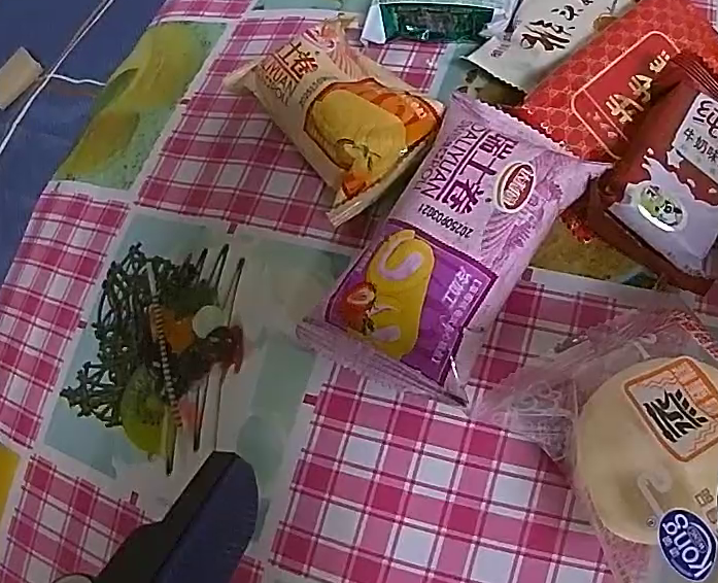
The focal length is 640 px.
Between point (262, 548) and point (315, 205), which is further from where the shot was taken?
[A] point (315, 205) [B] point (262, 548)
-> [A] point (315, 205)
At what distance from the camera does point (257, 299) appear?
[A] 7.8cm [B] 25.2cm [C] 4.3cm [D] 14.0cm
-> [B] 25.2cm
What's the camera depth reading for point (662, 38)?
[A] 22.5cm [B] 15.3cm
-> [A] 22.5cm
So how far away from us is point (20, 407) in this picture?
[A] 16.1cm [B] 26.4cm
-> [B] 26.4cm
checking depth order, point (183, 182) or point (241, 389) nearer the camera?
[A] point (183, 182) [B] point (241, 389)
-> [B] point (241, 389)
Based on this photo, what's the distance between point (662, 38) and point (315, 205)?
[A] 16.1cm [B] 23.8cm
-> [A] 16.1cm
